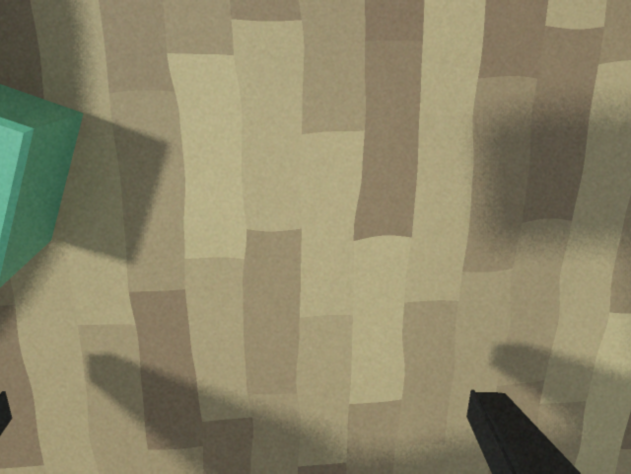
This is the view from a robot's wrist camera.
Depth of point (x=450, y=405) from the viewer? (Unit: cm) It's 14.7 centimeters away.
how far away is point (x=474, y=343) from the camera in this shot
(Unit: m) Roughly 0.142 meters.
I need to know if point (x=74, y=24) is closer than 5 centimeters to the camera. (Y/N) N
